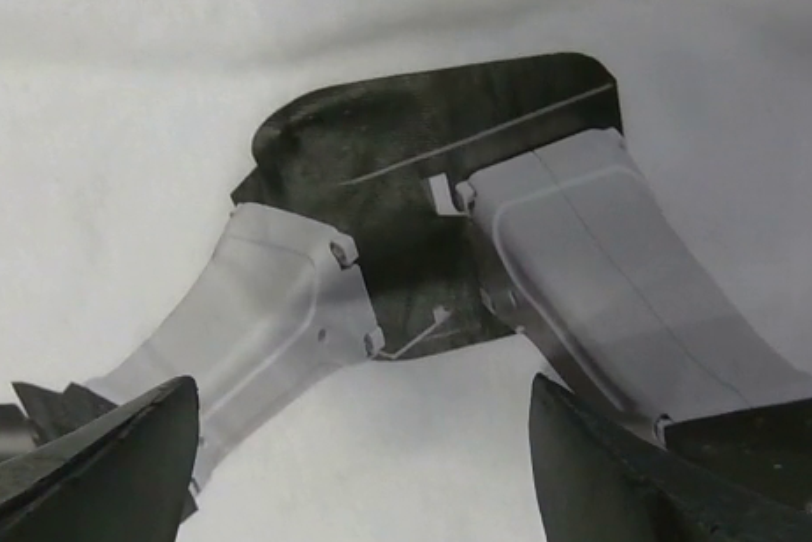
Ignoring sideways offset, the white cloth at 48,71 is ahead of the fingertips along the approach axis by 6.4 centimetres.
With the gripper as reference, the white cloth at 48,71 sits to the left.
